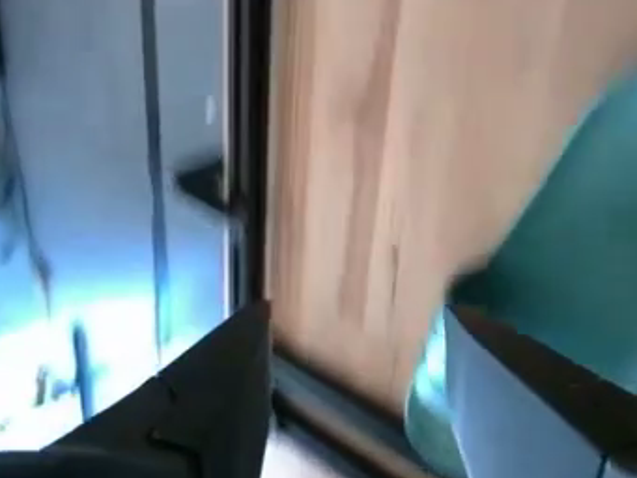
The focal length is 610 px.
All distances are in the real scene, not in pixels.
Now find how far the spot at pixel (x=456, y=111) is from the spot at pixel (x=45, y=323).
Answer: Just about 294.4cm.
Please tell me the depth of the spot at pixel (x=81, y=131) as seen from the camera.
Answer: Around 223.7cm.
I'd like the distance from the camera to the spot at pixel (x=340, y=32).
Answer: Estimated at 35.0cm.
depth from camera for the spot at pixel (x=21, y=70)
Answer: Looks like 238.3cm.
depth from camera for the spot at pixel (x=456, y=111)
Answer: Somewhere near 31.7cm.
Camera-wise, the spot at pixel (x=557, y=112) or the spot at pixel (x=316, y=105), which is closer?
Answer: The spot at pixel (x=557, y=112) is the nearer one.
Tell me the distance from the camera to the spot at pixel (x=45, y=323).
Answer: About 287.6cm from the camera.
